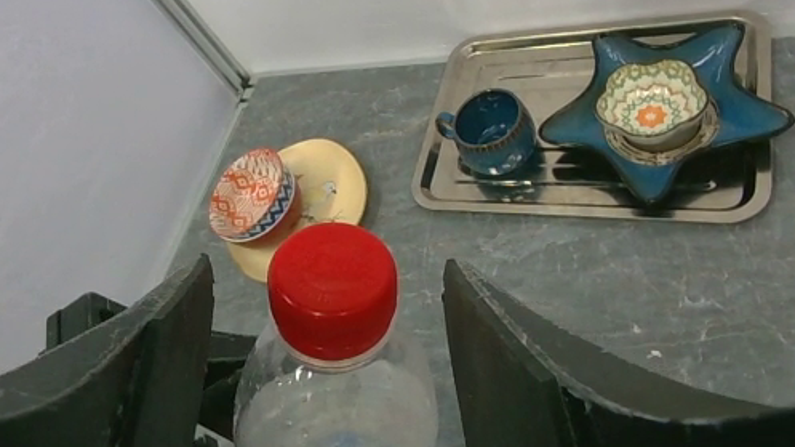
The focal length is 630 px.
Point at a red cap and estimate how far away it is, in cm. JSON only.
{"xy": [333, 279], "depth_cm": 15.2}
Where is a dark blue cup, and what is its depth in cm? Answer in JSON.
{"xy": [490, 130], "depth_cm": 69.7}
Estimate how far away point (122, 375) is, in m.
0.09
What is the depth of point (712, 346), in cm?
50.9
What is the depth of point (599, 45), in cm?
67.4
